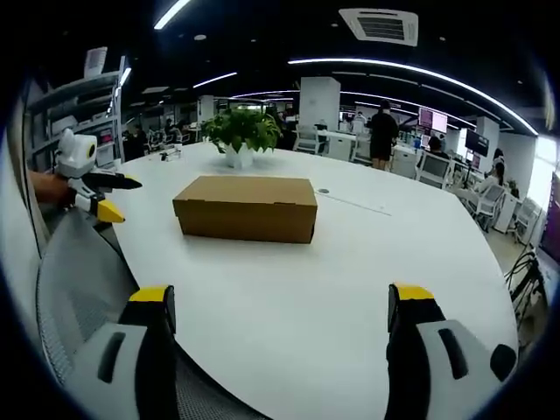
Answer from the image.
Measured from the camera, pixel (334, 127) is 521 cm away.
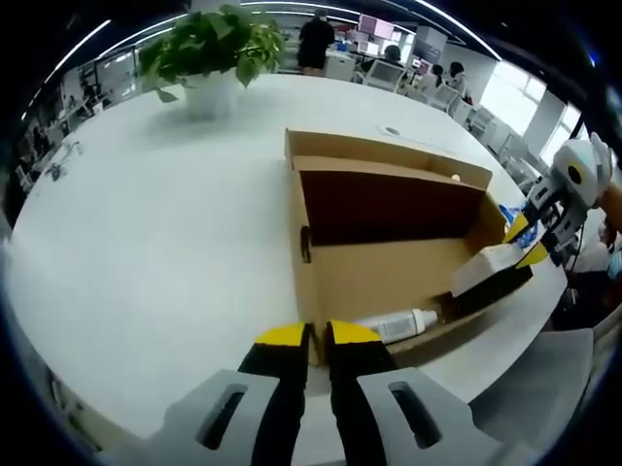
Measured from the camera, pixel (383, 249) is 24 cm away.
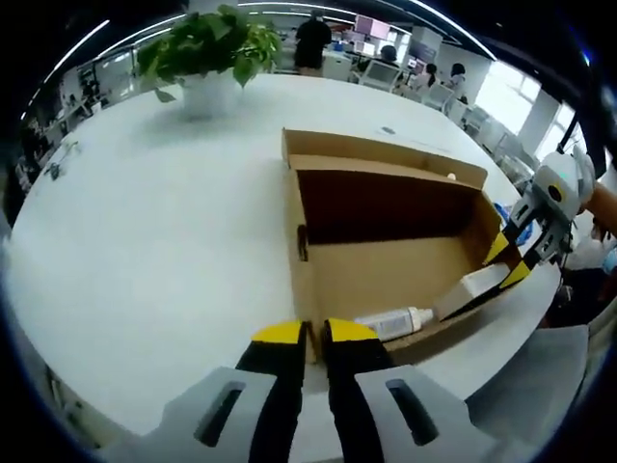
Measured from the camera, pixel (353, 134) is 43 cm away.
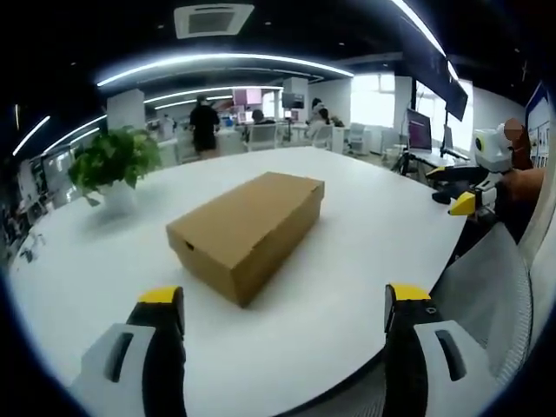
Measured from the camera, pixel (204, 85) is 471 cm away.
